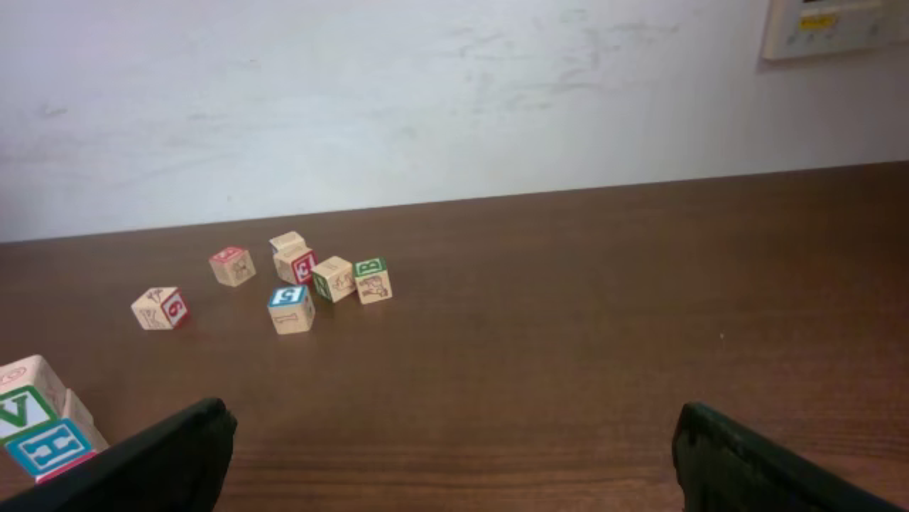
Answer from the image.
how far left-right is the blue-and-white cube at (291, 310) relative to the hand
left 5 in
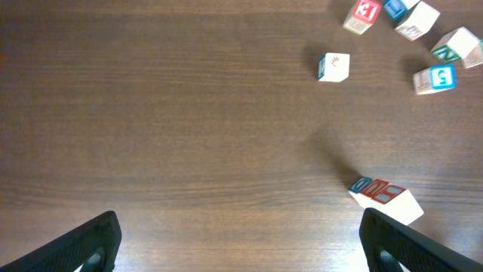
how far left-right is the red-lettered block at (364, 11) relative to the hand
right 6 in
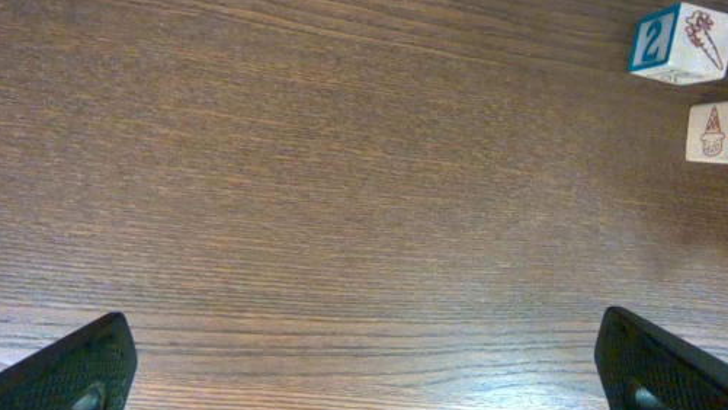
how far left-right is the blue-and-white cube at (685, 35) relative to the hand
right 6 in
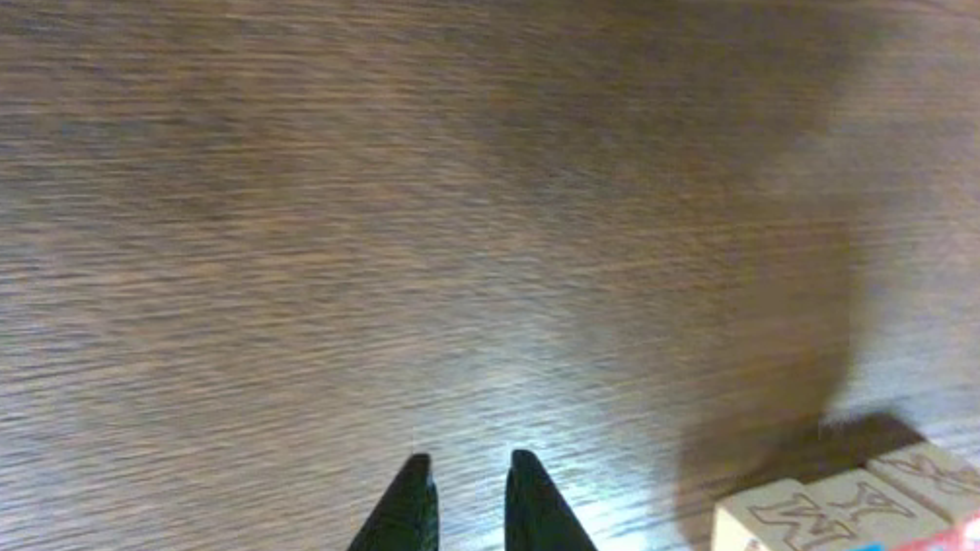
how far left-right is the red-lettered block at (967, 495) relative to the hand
right 6 in
